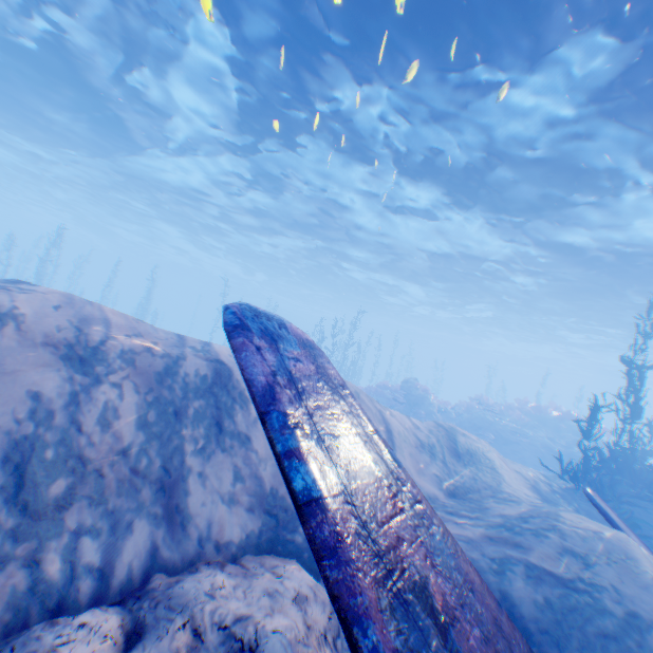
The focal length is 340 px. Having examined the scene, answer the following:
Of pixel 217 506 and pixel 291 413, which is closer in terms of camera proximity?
pixel 291 413

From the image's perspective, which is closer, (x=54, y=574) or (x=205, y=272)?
(x=54, y=574)

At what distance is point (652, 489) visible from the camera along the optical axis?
36.6 ft

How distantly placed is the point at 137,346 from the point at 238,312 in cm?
249

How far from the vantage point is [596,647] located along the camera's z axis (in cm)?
378

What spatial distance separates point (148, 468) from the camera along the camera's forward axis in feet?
13.6

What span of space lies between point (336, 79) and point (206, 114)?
7.18m

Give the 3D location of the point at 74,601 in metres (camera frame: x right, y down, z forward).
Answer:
(-2.34, 2.56, 3.14)

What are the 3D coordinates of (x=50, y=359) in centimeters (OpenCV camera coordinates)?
(-342, 41, 417)

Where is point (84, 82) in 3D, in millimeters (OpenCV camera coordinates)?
(-11277, -11321, 15647)

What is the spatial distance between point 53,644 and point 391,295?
1597 inches

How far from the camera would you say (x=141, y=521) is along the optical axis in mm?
3796

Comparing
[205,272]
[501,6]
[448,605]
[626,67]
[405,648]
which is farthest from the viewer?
[205,272]

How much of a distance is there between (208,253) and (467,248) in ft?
117

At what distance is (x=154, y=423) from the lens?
449cm

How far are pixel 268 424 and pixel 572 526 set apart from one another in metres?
5.64

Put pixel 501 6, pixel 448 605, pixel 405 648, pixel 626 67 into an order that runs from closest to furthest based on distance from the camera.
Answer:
pixel 405 648 → pixel 448 605 → pixel 501 6 → pixel 626 67

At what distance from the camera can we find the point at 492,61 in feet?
30.9

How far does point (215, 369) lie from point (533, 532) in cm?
567

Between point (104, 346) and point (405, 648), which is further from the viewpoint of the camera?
point (104, 346)

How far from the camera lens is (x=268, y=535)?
446 centimetres

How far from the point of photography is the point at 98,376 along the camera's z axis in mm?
4406

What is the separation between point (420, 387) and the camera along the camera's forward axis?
77.9 ft
